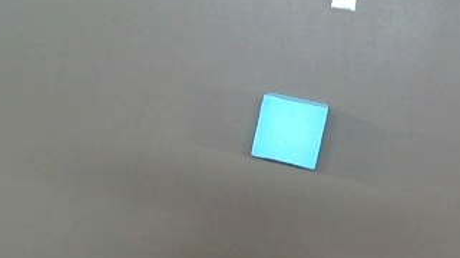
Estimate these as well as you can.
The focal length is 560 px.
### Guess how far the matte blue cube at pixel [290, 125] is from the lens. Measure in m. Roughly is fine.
The camera is 0.52m from the matte blue cube at pixel [290, 125].

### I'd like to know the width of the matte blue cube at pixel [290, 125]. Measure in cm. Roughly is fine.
It's about 6cm across.

